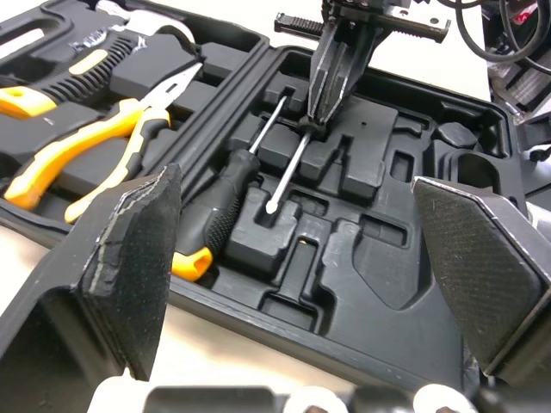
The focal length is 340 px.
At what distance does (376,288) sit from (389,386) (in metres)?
0.052

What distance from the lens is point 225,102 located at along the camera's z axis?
22.5cm

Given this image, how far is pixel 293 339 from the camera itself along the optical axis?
0.137 meters

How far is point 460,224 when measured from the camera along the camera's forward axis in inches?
3.04

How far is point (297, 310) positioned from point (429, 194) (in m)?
0.096

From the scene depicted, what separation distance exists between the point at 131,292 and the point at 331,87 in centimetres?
19.6

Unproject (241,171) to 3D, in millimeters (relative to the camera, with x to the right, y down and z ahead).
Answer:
(-19, -19, 191)

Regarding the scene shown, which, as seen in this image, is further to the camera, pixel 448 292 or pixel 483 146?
pixel 483 146

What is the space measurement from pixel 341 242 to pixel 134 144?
126mm

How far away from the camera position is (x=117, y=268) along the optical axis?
0.058 m

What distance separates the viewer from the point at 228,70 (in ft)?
0.827

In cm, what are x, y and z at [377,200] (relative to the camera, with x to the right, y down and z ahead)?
(6.4, -0.3, 21.2)

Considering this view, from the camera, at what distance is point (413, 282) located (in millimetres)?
178

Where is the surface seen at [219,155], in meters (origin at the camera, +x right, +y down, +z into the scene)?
(-0.034, -0.030, 0.201)

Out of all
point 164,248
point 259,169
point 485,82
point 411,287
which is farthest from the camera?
point 485,82

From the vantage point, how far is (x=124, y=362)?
0.064 meters

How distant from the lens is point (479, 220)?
70 mm

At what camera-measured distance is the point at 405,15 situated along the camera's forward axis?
0.694 ft

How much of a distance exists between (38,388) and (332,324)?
11.6 cm

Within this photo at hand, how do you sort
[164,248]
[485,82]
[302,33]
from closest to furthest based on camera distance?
[164,248], [302,33], [485,82]

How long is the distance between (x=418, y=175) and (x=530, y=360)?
0.190m

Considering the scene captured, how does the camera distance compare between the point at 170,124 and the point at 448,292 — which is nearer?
the point at 448,292
